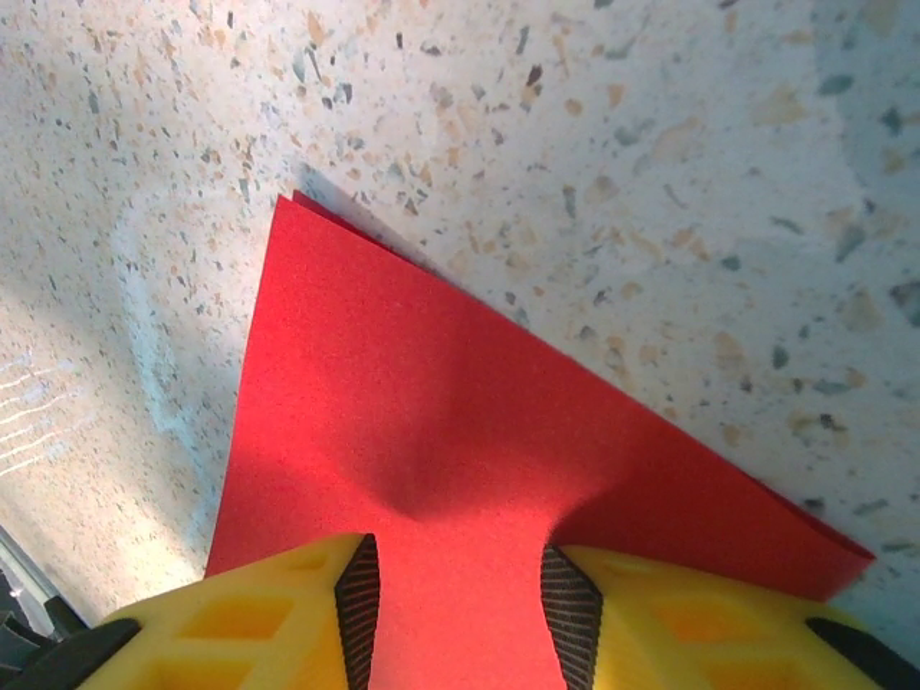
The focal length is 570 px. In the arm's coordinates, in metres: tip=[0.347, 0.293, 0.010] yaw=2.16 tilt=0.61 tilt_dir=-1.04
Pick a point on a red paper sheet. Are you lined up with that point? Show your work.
Red paper sheet: at (404, 416)
Going straight down, the gripper lands at: (486, 541)
Error right in the picture ≈ -0.016 m
Error up in the picture ≈ 0.021 m
Picture right, in the arm's axes = (cos(yaw), sin(yaw)) = (cos(2.16), sin(2.16)) = (-0.556, 0.831)
Picture up, in the arm's axes = (-sin(yaw), cos(yaw)) = (-0.831, -0.556)
Move = error right · picture right + error up · picture up = -0.016 · (-0.556, 0.831) + 0.021 · (-0.831, -0.556) = (-0.009, -0.025) m
New position = tip + move = (0.347, 0.293) + (-0.009, -0.025) = (0.338, 0.268) m
Distance to move = √((-0.009)² + (-0.025)²) = 0.027 m
Lined up (within 0.02 m)? 0.027 ≥ 0.02, so no
